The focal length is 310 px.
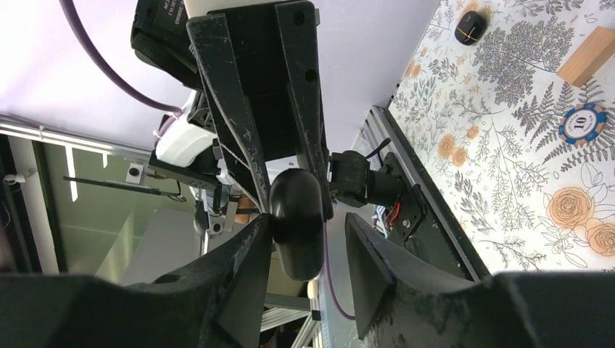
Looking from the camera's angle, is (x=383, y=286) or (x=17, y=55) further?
(x=17, y=55)

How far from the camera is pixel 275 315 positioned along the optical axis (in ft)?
8.091

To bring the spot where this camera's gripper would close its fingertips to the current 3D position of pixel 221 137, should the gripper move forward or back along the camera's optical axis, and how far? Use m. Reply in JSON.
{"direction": "forward", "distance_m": 0.053}

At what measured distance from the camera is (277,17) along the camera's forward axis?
0.175m

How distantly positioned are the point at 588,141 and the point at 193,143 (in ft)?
1.477

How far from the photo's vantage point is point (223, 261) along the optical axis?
0.085 m

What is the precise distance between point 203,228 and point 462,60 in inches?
26.24

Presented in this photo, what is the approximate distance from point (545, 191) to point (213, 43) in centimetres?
34.2

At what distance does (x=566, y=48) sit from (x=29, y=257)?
13.599ft

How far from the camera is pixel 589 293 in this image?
3.2 cm

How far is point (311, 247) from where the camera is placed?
0.141m

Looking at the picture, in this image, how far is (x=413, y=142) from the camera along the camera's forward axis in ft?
1.950

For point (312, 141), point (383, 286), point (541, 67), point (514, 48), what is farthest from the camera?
point (514, 48)

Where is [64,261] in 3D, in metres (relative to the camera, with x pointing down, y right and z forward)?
(0.925, -2.716, 3.420)

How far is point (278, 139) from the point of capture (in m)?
0.221

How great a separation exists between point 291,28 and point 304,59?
1.8cm

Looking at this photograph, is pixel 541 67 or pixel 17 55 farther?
pixel 17 55

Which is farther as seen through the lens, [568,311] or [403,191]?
[403,191]

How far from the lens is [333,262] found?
86.1cm

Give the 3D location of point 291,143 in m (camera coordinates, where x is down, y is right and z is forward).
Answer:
(-0.025, -0.013, 0.225)

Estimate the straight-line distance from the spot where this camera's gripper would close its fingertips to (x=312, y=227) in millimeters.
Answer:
14

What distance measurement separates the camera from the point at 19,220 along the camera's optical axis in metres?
2.763

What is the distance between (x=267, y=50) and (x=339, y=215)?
734 millimetres

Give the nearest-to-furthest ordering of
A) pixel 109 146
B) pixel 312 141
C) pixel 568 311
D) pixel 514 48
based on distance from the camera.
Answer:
1. pixel 568 311
2. pixel 312 141
3. pixel 514 48
4. pixel 109 146

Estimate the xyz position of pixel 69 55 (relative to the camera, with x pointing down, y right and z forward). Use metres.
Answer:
(-0.271, -0.534, 0.689)

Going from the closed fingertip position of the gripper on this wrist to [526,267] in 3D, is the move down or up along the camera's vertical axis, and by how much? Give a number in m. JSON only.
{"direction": "down", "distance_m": 0.075}

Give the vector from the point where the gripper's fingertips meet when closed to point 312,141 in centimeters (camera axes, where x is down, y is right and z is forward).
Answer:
(-3.9, 0.2, 2.5)
